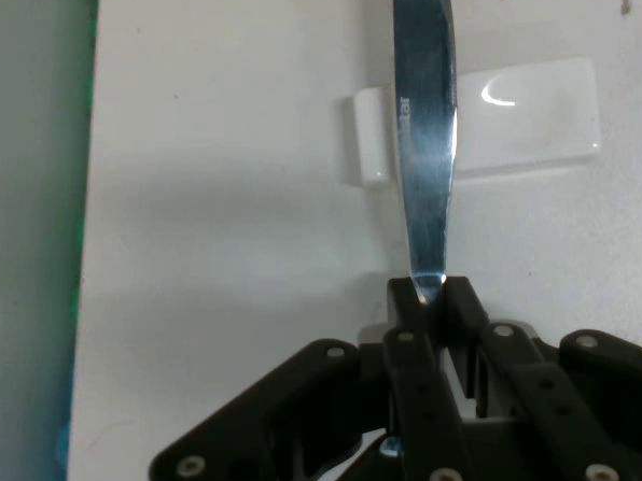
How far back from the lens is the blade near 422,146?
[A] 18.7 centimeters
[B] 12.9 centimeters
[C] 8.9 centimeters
[A]

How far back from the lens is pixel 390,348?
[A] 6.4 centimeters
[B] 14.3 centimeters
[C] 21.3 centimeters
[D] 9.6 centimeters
[B]

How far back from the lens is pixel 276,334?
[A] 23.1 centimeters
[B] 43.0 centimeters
[A]

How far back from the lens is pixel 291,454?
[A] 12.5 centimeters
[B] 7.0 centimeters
[A]

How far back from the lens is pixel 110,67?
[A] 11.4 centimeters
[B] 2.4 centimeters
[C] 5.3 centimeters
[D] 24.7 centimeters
[D]

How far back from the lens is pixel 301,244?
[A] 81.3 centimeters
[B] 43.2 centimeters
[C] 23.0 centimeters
[C]

